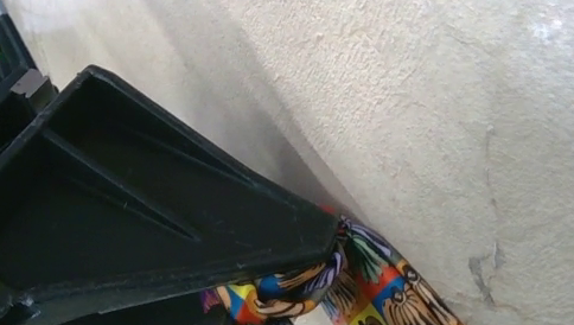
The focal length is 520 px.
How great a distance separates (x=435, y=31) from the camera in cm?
10.7

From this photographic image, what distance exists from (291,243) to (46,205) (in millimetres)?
63

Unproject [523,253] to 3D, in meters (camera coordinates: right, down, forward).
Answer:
(0.048, 0.019, 0.107)

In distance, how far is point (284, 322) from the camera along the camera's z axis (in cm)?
12.5

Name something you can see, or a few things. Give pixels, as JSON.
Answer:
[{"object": "tie", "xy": [400, 307]}]

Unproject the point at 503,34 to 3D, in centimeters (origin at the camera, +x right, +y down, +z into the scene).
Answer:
(3.9, -2.3, 9.6)

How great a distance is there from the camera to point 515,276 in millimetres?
110

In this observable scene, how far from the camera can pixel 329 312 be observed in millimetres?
164

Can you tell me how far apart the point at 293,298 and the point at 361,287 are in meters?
0.022

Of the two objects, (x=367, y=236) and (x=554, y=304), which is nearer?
(x=554, y=304)

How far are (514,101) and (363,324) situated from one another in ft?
0.259

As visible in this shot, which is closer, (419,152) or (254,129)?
(419,152)

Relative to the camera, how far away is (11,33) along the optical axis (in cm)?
47.3

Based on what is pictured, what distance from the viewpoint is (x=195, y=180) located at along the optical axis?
13.7 cm

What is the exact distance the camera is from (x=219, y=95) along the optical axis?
19.0cm

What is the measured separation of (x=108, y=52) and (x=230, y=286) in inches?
7.51

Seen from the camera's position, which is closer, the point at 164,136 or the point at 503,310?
the point at 503,310

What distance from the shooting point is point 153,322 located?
15.7 centimetres
